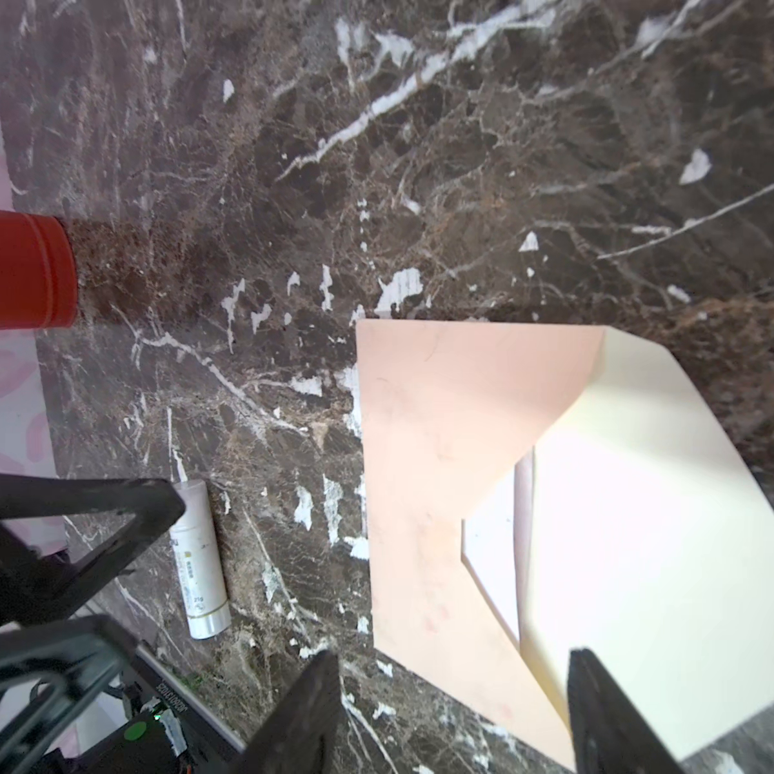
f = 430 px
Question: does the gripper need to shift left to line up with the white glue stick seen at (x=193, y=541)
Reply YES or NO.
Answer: YES

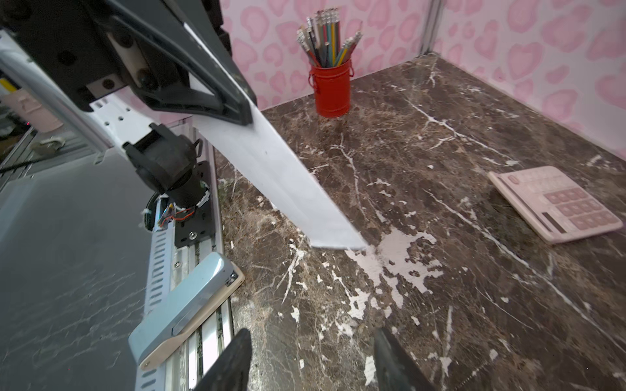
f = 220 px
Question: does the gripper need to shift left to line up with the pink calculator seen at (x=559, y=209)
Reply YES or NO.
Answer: NO

